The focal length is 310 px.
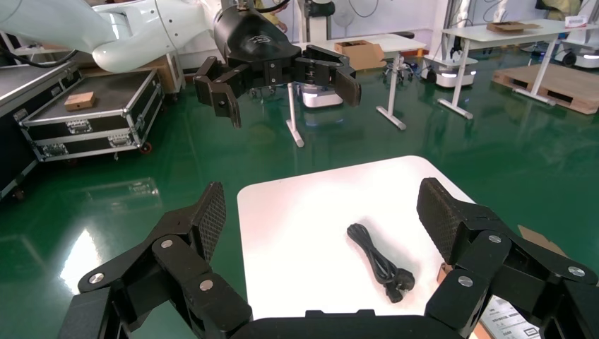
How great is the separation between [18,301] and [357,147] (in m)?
2.248

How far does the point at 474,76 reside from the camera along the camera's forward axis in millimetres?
3920

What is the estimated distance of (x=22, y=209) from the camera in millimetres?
1981

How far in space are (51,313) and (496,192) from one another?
8.251ft

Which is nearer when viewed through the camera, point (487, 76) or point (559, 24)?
point (559, 24)

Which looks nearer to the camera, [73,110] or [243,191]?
[243,191]

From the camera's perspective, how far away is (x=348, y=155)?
2462mm

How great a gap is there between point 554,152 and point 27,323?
337.9cm

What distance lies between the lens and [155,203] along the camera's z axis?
202.2 cm

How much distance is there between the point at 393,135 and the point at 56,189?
2.651 m

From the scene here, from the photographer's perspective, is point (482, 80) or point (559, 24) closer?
point (559, 24)

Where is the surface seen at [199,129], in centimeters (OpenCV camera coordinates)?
(-97.7, -41.6, 295.3)

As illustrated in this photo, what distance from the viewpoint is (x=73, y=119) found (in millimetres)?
2130

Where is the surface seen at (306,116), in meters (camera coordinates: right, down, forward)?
(0.056, -0.566, 3.117)

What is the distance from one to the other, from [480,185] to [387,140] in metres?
0.833

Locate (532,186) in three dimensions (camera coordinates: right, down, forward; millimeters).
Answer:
(1540, 93, 2029)

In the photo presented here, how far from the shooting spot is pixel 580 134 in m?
2.557

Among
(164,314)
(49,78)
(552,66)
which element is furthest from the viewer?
(552,66)

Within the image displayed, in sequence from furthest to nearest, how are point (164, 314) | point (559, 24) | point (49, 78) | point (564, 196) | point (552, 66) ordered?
point (552, 66) > point (559, 24) > point (49, 78) > point (564, 196) > point (164, 314)

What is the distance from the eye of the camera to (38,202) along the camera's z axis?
2047 mm

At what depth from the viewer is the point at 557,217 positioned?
1.785 meters

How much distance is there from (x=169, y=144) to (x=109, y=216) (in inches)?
38.05

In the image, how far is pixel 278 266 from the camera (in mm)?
647
